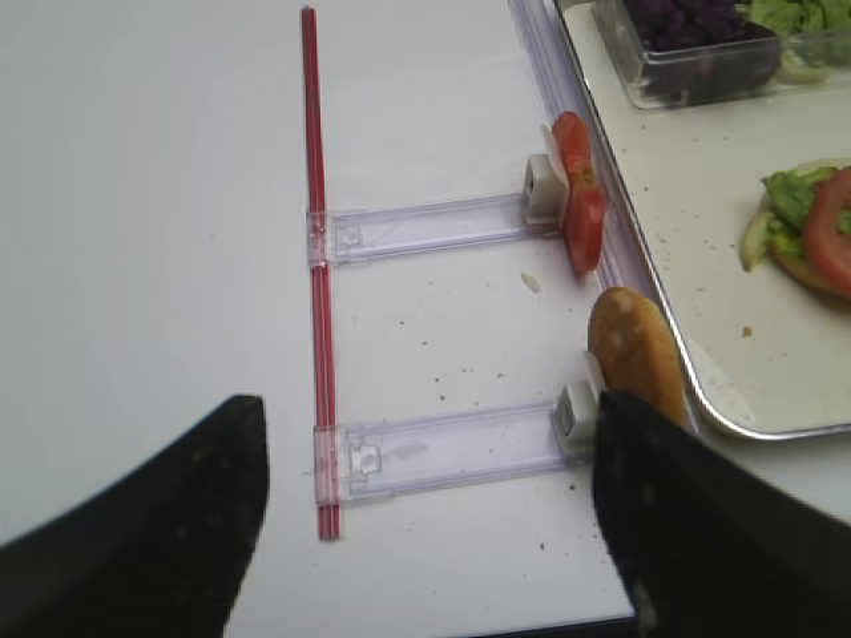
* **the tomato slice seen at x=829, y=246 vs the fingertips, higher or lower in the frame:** higher
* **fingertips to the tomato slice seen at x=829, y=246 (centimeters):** 31
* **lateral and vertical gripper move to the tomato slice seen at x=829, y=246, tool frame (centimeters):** 21 to the right and 4 down
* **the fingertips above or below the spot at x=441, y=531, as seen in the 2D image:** above
